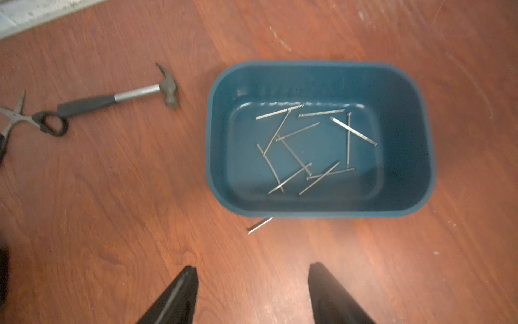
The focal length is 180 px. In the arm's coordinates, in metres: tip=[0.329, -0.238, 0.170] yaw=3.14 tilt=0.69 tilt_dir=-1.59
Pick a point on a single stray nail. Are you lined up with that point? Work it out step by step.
Single stray nail: pixel (260, 224)
Going straight down, the gripper lands at: (255, 230)
Error right in the picture ~ 0.008 m
Error up in the picture ~ 0.007 m
Picture right, in the arm's axes = (cos(yaw), sin(yaw)) = (cos(3.14), sin(3.14)) = (-1.000, 0.002)
Picture up, in the arm's axes = (-sin(yaw), cos(yaw)) = (-0.002, -1.000)
Move = error right * picture right + error up * picture up = 0.008 * (-1.000, 0.002) + 0.007 * (-0.002, -1.000) = (-0.008, -0.007) m
Target = tip + move = (0.329, -0.238) + (-0.008, -0.007) = (0.321, -0.245) m
Length of the move = sqrt((-0.008)**2 + (-0.007)**2) = 0.011 m
Lined up (within 0.02 m)? 0.011 < 0.02, so yes
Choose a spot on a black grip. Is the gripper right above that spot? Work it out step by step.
Black grip: pixel (112, 98)
Going straight down, the gripper lands at: (255, 230)
Error right in the picture ~ -0.205 m
Error up in the picture ~ 0.175 m
Picture right, in the arm's axes = (cos(yaw), sin(yaw)) = (cos(3.14), sin(3.14)) = (-1.000, 0.002)
Picture up, in the arm's axes = (-sin(yaw), cos(yaw)) = (-0.002, -1.000)
Move = error right * picture right + error up * picture up = -0.205 * (-1.000, 0.002) + 0.175 * (-0.002, -1.000) = (0.205, -0.175) m
Target = tip + move = (0.329, -0.238) + (0.205, -0.175) = (0.534, -0.413) m
Length of the move = sqrt(0.205**2 + (-0.175)**2) = 0.270 m
Lined up (within 0.02 m)? 0.270 >= 0.02, so no
